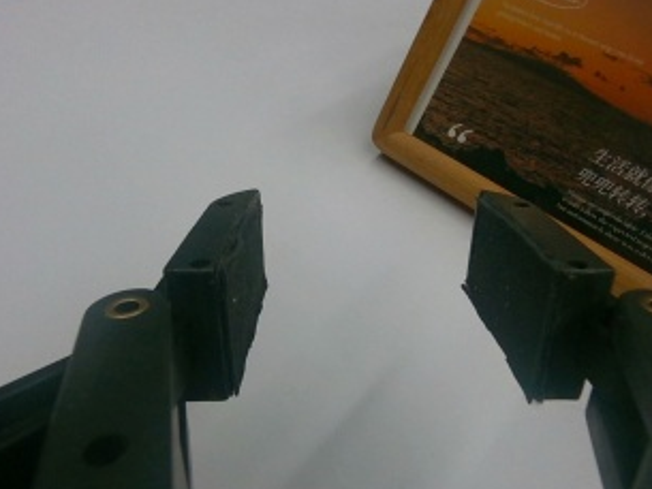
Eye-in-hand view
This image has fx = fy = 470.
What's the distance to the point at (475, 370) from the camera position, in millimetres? 166
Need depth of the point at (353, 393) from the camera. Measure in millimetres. 155
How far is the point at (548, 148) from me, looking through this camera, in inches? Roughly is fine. 8
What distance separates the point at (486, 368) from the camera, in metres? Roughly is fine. 0.17
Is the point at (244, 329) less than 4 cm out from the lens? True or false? False.
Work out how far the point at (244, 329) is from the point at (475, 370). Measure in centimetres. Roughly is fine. 11
